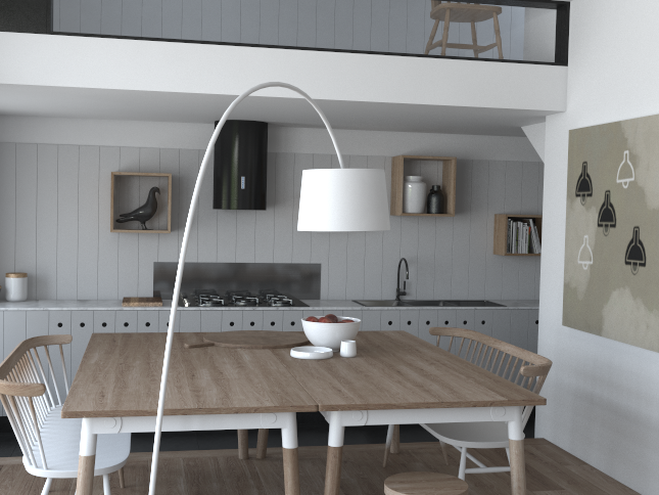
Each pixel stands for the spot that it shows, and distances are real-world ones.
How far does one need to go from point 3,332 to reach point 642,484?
471 centimetres

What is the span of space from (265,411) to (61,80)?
8.76 feet

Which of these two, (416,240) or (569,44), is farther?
(416,240)

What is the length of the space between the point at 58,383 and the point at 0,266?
3.57ft

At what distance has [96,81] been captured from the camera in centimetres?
517

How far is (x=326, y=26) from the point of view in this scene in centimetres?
550

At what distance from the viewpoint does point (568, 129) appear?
5.72 m

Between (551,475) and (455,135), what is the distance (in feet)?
11.0

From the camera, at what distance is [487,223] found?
303 inches

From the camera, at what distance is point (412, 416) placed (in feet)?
11.7

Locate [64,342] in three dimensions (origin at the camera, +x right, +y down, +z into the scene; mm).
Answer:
(-1375, 492, 4717)

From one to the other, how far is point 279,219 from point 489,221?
5.96 feet

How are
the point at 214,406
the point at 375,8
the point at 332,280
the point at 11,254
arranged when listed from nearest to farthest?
the point at 214,406, the point at 375,8, the point at 11,254, the point at 332,280

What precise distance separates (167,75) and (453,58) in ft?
5.74

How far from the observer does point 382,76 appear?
18.1 ft

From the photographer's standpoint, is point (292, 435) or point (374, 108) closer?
point (292, 435)

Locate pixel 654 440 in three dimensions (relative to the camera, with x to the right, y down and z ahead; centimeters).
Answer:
(171, 101, 470)

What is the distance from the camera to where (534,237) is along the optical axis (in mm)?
7536

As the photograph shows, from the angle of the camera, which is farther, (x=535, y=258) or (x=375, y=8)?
(x=535, y=258)

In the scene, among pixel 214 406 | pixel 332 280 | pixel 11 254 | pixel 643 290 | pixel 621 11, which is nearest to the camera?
pixel 214 406

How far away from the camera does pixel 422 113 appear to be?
6054 millimetres

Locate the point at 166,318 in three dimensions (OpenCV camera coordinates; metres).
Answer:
(-1.19, 0.52, 6.62)

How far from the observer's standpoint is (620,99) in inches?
201
